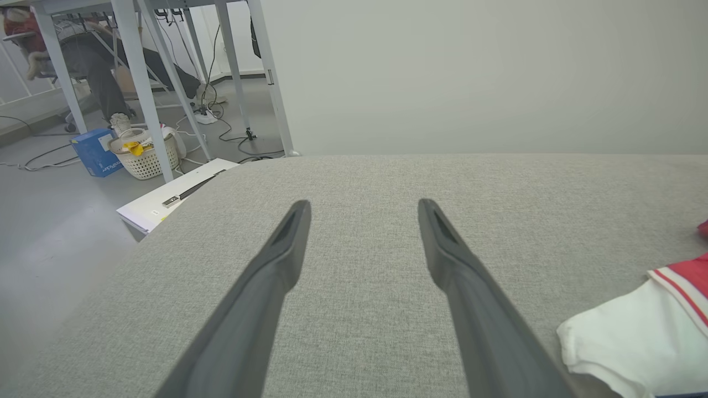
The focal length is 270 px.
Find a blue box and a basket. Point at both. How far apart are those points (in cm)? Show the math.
Blue box: pixel (99, 159), depth: about 112.4 cm
Basket: pixel (141, 165), depth: about 104.8 cm
Gap in the image plane: about 25.6 cm
Depth gap = 112.4 - 104.8 = 7.6 cm
Straight-line distance = sqrt(gap in the image plane^2 + depth gap^2) = sqrt(25.6^2 + 7.6^2) = 26.7 cm
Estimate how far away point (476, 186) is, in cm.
30.4
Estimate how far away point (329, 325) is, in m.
0.19
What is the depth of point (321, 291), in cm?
21.1
